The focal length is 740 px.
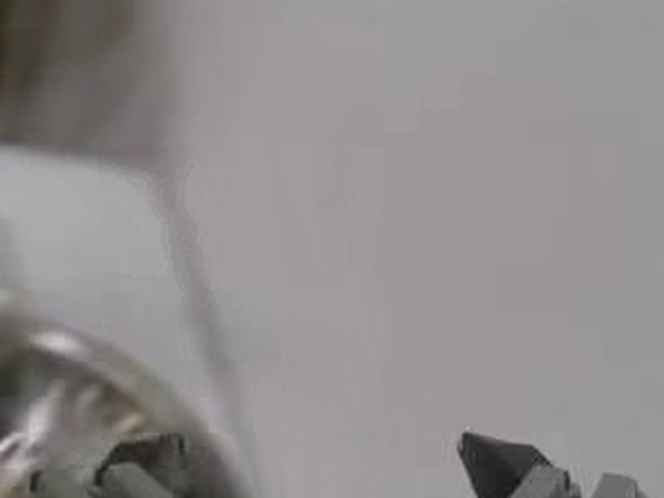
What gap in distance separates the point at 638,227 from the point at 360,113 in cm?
26.3

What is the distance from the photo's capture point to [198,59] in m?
0.852

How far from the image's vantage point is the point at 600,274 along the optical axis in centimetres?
39.5

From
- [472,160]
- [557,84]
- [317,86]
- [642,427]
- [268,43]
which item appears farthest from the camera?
[268,43]

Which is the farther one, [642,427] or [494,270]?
[494,270]

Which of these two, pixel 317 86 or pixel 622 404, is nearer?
pixel 622 404

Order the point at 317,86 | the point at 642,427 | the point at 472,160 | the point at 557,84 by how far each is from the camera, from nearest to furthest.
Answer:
the point at 642,427, the point at 557,84, the point at 472,160, the point at 317,86

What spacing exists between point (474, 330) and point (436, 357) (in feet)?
0.126

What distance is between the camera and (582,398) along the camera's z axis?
39.6cm

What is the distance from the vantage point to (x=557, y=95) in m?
0.429

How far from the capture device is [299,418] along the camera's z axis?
607 mm

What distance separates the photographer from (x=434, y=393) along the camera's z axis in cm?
48.6

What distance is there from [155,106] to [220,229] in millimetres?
272

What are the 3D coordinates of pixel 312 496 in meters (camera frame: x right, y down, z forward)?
(-0.016, 0.198, 0.580)

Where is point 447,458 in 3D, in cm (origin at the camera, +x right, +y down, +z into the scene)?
(7.3, 13.4, 47.0)

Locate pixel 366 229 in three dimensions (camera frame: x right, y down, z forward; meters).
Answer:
(0.025, -0.014, 0.564)

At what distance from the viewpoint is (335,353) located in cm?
57.9

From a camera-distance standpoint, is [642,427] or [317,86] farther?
[317,86]

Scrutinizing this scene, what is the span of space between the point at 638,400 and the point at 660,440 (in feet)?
0.071

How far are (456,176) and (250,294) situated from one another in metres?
0.276

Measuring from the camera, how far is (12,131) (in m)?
1.472

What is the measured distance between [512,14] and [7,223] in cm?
50.4

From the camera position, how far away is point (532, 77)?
1.463 feet
